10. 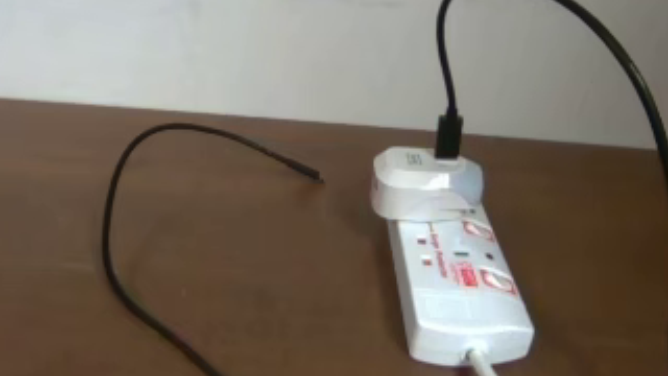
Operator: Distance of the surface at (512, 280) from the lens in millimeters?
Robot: 407
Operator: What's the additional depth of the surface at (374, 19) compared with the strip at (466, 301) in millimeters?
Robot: 210
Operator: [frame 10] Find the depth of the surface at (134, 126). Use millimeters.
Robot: 586
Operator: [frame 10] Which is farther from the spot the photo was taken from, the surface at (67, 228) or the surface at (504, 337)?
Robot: surface at (67, 228)
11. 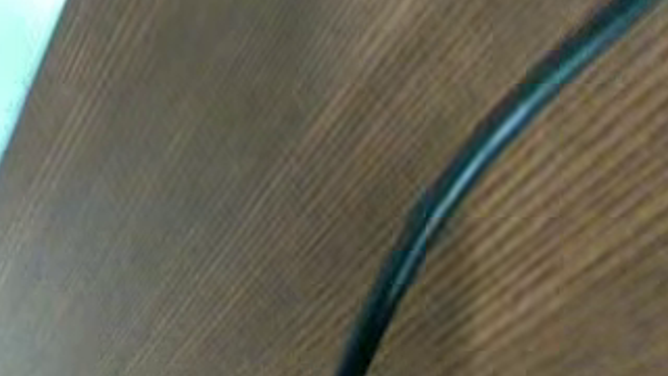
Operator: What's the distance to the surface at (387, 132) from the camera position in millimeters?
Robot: 143
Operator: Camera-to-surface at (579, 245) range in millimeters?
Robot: 124
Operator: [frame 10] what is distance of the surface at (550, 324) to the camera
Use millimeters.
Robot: 408
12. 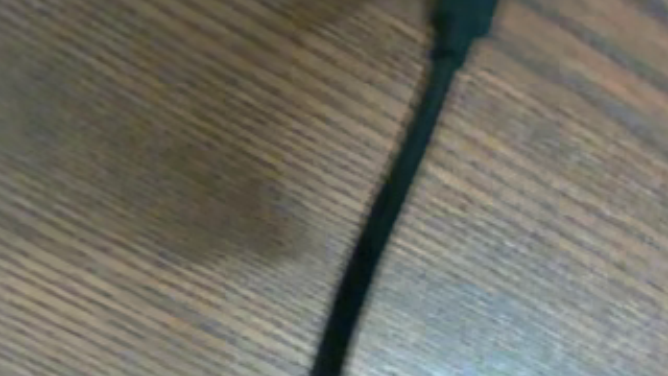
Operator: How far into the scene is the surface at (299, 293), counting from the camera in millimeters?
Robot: 126
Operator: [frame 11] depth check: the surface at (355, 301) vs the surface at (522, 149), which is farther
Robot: surface at (355, 301)
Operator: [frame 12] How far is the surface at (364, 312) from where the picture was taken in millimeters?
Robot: 128
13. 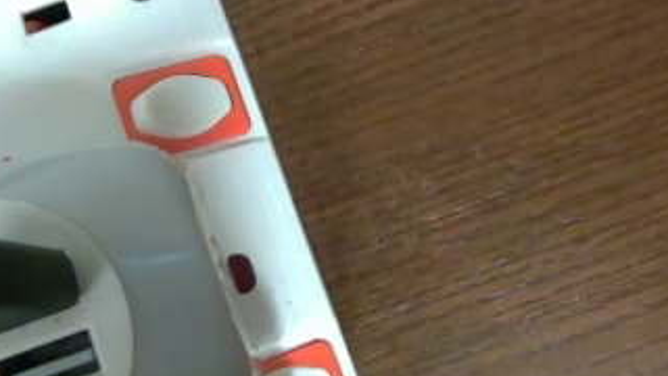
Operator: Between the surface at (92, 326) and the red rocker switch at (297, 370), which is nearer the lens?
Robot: surface at (92, 326)
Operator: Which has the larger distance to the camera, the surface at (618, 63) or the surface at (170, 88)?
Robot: surface at (618, 63)
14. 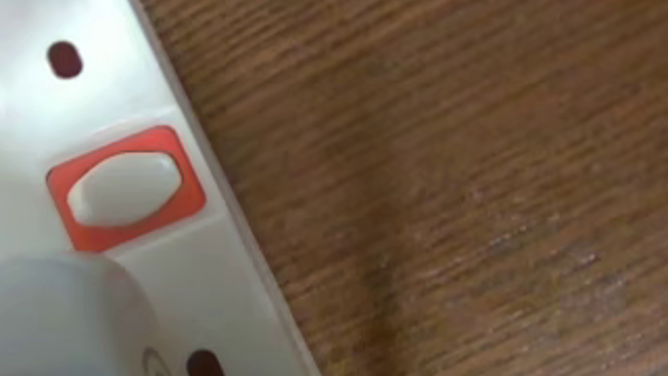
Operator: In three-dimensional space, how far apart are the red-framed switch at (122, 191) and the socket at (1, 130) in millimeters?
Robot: 22
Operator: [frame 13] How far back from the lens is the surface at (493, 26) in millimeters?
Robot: 147
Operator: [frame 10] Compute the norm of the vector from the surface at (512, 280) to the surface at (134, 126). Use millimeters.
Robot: 350
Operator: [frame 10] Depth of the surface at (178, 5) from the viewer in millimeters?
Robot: 574
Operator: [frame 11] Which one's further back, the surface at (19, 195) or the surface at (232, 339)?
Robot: surface at (19, 195)
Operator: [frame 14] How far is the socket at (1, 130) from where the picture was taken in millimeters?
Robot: 105
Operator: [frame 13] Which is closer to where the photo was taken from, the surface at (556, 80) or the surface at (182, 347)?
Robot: surface at (182, 347)
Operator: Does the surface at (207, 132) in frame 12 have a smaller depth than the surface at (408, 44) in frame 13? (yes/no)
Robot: Yes
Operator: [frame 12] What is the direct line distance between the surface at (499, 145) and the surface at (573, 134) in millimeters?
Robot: 14
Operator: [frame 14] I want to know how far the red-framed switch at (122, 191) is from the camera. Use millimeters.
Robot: 105
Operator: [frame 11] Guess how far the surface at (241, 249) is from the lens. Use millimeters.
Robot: 174
